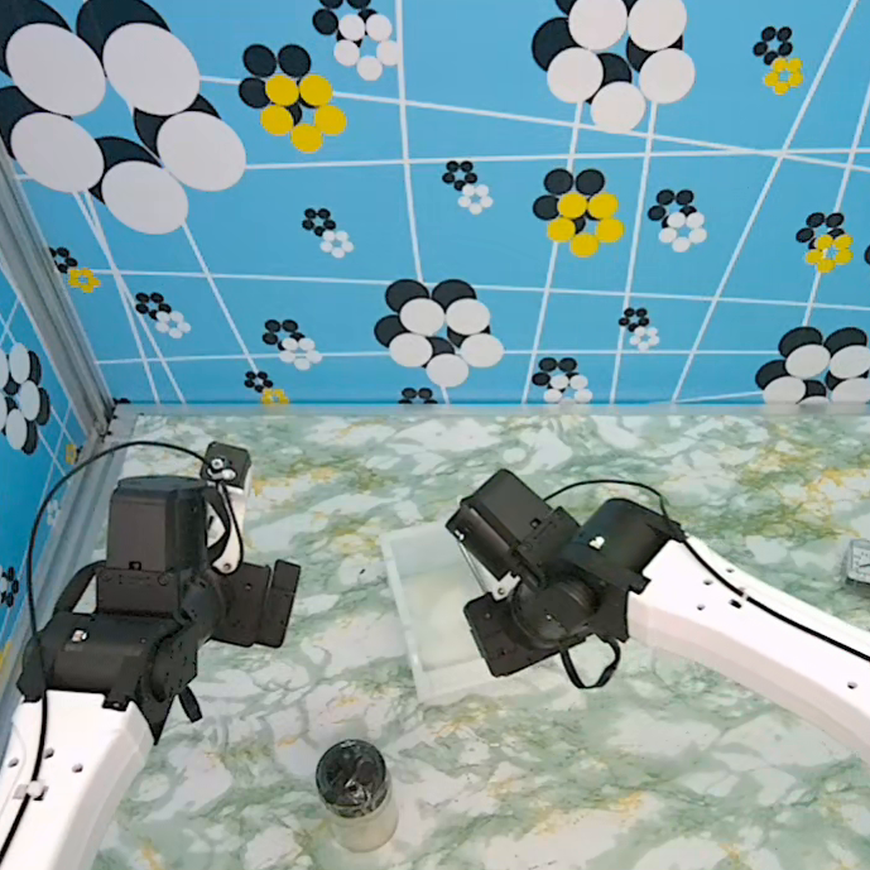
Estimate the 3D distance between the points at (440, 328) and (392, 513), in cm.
24.6
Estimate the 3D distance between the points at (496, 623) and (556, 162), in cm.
53.3
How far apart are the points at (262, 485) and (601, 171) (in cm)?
54.6
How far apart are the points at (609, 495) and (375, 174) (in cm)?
46.0
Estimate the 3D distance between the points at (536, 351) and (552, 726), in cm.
49.0
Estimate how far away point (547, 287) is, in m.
1.130
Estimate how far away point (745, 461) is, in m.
1.171
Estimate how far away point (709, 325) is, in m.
1.175
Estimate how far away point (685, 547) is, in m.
0.580
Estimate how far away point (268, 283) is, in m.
1.126
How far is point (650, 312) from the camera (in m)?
1.161
